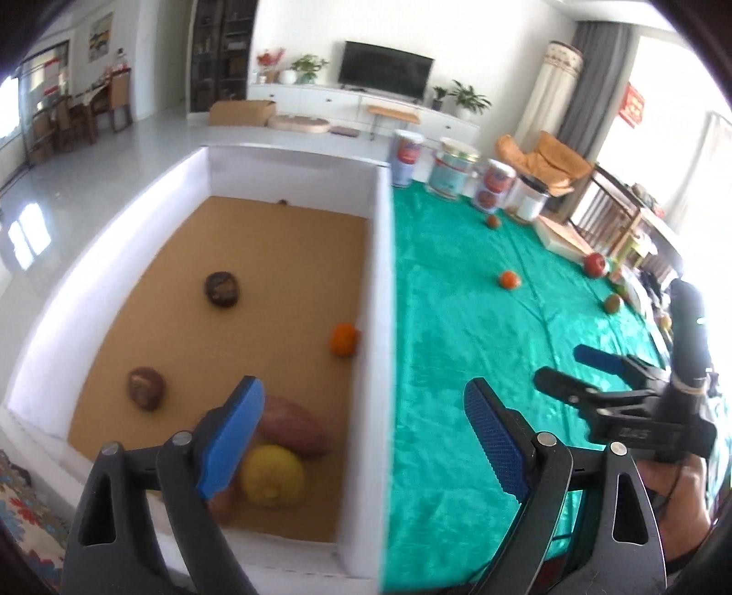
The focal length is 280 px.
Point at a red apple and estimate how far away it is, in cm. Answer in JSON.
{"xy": [595, 267], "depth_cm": 49.6}
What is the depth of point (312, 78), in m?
2.11
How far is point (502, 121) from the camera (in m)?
2.24
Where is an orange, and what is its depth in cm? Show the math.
Position in the image: (344, 339)
Opposite edges: (340, 356), (347, 323)
Apparent size = sqrt((347 - 340)**2 + (356 - 323)**2) = 34 px
Real size ~ 3.4 cm
Depth = focal length * real size / apparent size = 280 * 3.4 / 34 = 28.0 cm
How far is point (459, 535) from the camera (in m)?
0.18
